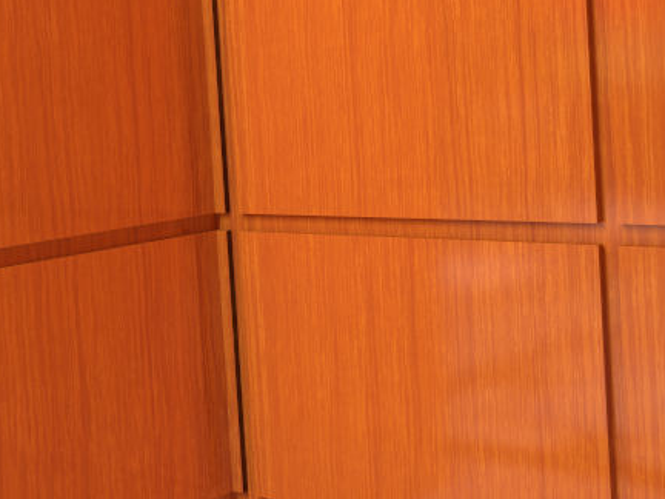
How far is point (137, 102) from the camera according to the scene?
3.64 metres

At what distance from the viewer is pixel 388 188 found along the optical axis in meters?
3.46

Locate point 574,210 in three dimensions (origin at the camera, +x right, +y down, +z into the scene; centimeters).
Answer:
(56, -9, 312)

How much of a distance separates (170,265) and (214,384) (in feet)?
1.26

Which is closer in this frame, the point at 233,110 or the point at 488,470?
the point at 488,470

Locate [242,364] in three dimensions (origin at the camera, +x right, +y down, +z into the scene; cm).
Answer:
(-25, 32, 392)

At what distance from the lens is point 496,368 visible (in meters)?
3.33

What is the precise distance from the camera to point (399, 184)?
135 inches

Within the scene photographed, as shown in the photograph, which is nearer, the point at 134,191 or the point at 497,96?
the point at 497,96

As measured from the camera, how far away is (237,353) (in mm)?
3947

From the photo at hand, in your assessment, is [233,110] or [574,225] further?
[233,110]

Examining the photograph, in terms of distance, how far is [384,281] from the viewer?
3515 mm

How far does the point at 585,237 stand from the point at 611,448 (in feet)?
1.60

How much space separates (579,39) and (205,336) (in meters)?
1.42

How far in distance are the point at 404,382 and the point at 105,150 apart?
0.98m

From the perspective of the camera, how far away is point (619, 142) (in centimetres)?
302

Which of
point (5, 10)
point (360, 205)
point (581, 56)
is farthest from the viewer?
point (360, 205)

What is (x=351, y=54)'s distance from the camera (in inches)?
137

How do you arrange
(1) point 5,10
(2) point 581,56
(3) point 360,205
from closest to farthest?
(2) point 581,56
(1) point 5,10
(3) point 360,205

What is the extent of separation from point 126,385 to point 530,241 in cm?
116

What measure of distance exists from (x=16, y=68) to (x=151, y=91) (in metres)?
0.44

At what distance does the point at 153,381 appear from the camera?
12.2ft

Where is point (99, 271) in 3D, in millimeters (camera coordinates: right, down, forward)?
(-603, 56, 3568)
